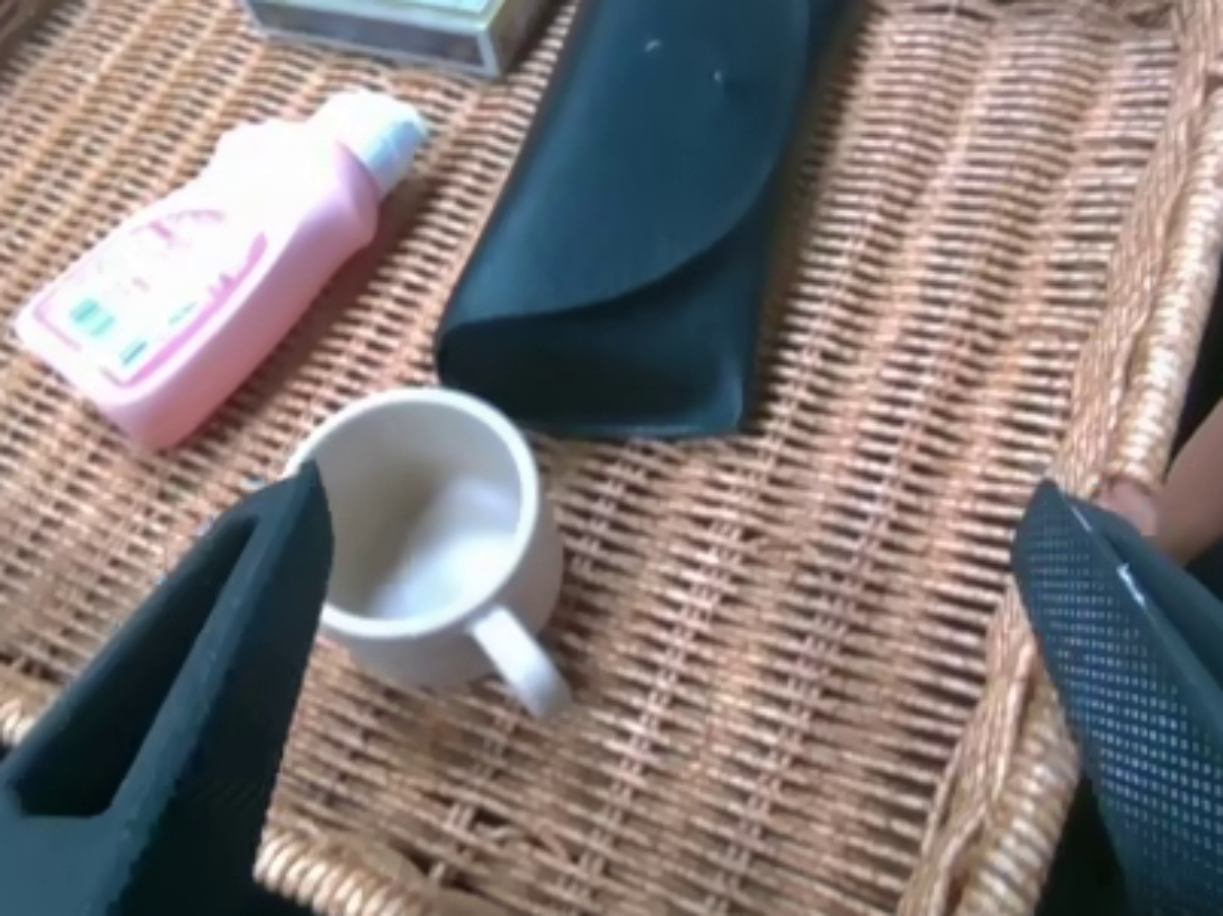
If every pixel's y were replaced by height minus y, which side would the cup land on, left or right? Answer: Left
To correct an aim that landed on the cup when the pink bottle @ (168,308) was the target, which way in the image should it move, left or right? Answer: Left
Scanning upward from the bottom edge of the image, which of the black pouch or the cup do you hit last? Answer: The black pouch
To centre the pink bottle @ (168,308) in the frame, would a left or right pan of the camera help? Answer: Left
